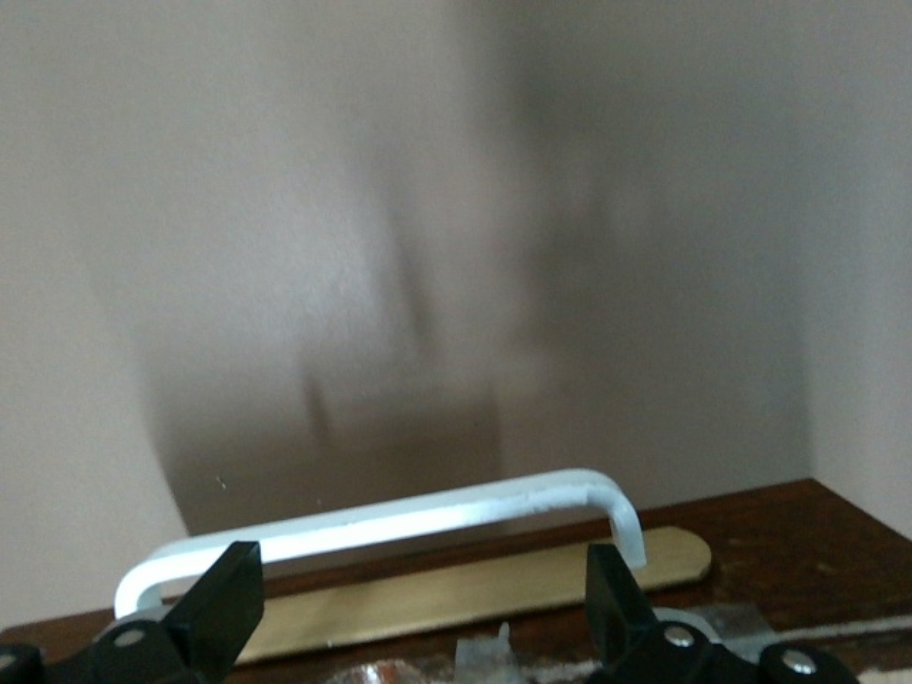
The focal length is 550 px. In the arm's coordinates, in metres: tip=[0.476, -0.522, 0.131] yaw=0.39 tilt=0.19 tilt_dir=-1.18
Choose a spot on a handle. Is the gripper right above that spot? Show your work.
Handle: pixel (429, 517)
Going straight down, the gripper lands at: (427, 537)
Offset right in the image ≈ 0.001 m
Offset up in the image ≈ 0.007 m
Image right, in the arm's axes = (cos(yaw), sin(yaw)) = (cos(0.39), sin(0.39)) = (0.925, 0.380)
Image up, in the arm's axes = (-sin(yaw), cos(yaw)) = (-0.380, 0.925)
Move = offset right · image right + offset up · image up = 0.001 · (0.925, 0.380) + 0.007 · (-0.380, 0.925) = (-0.002, 0.007) m
Goal = tip + move = (0.476, -0.522) + (-0.002, 0.007) = (0.474, -0.515) m
Length of the move = √((-0.002)² + 0.007²) = 0.007 m
Lined up (within 0.02 m)? 0.007 < 0.02, so yes
